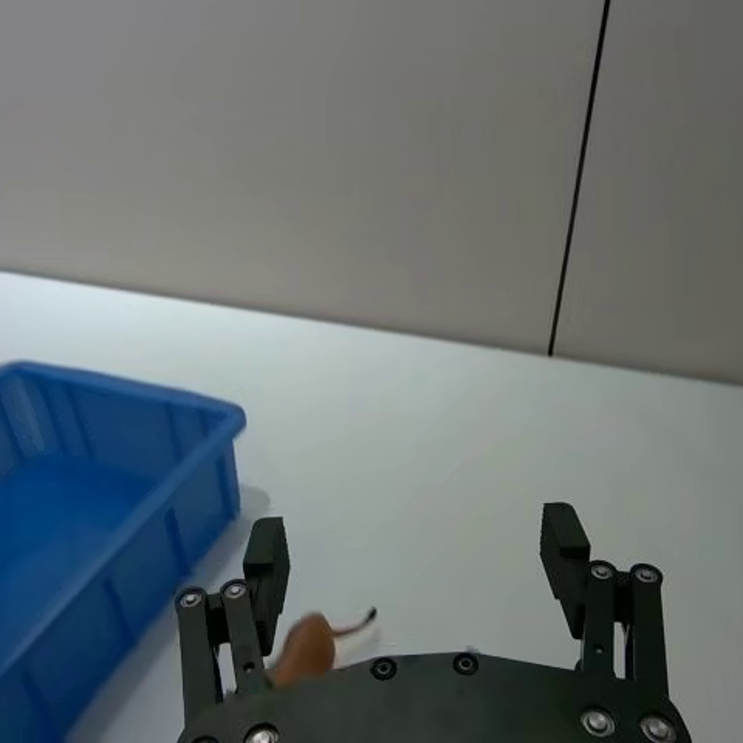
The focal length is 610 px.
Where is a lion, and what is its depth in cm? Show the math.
Pixel: (310, 652)
Edges: (299, 621), (335, 657)
Apparent size = sqrt((335 - 299)**2 + (657 - 621)**2) = 51 px
Actual size ~ 2.2 cm
Depth = focal length * actual size / apparent size = 610 * 2.2 / 51 = 26.3 cm
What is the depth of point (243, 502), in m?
0.39
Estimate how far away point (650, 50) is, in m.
0.43
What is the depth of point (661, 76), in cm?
43.6
